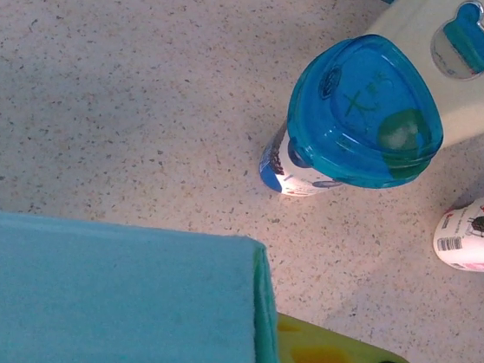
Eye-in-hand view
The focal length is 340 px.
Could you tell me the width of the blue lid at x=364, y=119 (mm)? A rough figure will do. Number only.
94
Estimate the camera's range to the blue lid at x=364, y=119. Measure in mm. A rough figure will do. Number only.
197
